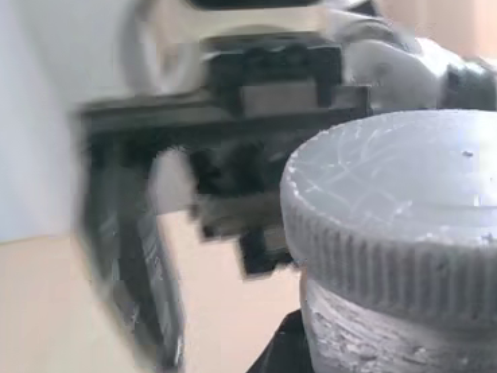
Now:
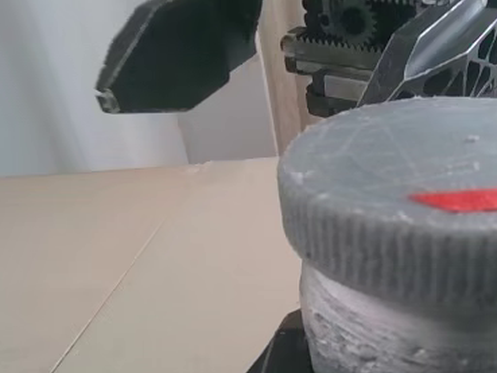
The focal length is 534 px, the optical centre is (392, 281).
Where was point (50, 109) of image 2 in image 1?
out of view
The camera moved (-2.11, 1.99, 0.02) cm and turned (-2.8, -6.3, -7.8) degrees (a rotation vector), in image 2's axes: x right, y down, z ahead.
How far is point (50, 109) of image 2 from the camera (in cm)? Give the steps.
In image 1: out of view, so can't triangulate
Estimated depth ~ 101.5 cm
